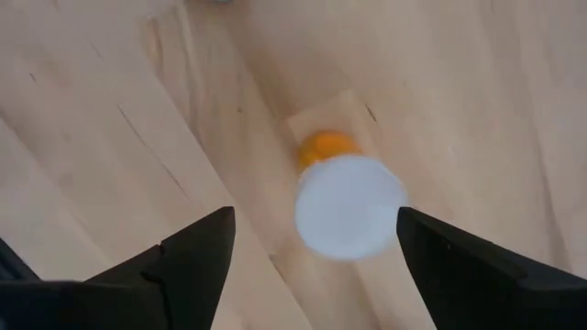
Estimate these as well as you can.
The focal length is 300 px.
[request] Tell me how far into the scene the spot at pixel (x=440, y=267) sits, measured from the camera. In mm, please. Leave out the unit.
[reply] 81
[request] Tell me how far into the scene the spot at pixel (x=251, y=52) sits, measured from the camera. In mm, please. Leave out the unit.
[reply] 157
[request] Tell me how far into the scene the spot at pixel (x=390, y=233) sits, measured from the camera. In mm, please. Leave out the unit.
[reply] 117
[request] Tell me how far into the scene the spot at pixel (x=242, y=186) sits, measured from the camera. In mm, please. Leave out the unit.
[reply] 181
